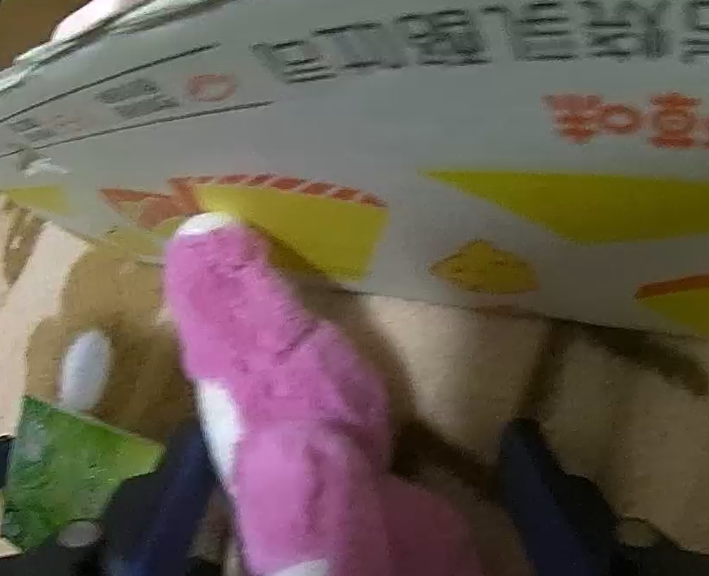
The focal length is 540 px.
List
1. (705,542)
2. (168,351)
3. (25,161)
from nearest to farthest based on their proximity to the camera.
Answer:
(705,542)
(25,161)
(168,351)

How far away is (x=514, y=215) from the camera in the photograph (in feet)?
0.28

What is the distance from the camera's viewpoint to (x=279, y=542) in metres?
0.08

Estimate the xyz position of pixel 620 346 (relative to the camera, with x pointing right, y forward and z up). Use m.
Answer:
(0.067, 0.122, -0.015)

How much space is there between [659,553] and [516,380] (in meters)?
0.07

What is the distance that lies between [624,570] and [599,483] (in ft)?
0.18

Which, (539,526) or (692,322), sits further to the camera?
(692,322)

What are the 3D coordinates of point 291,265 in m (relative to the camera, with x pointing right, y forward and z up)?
(-0.018, 0.149, 0.006)

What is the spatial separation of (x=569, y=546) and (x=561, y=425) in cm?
5.8

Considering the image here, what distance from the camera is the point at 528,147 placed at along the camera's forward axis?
6.6 centimetres

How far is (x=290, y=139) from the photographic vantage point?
0.08m

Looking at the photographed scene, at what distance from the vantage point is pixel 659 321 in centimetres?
11.0

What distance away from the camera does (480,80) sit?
57 mm

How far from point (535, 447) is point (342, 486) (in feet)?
0.12

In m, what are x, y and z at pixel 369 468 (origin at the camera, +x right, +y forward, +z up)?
(0.003, 0.093, -0.032)

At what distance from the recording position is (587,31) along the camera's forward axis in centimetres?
4.4

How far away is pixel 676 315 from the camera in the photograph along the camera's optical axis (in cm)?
10.3

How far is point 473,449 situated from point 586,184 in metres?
0.08

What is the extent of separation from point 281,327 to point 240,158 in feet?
0.12

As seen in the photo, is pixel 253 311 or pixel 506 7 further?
pixel 253 311

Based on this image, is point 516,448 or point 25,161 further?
point 25,161

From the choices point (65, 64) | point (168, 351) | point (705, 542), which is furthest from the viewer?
point (168, 351)

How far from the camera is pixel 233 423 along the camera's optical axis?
0.10 metres
